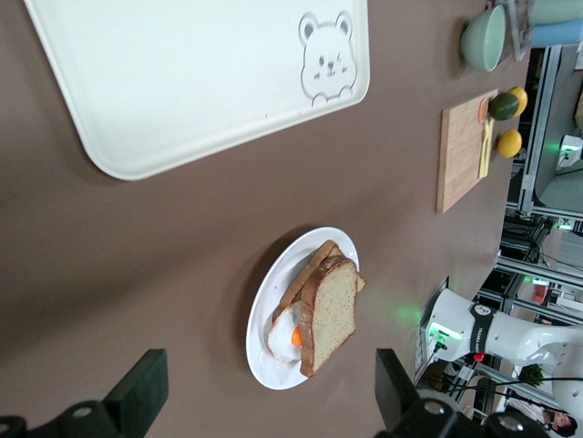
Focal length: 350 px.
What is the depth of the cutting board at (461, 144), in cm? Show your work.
Physical size ≈ 25.1 cm
Edges: (449, 208), (470, 100)
Size in pixels = √((470 − 449)² + (208 − 100)²) = 110 px
Distance from the camera = focal length × physical size / size in pixels = 350 × 25.1 / 110 = 79.9 cm
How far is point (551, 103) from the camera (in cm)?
168.2
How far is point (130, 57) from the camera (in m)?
0.270
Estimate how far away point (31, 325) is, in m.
0.258
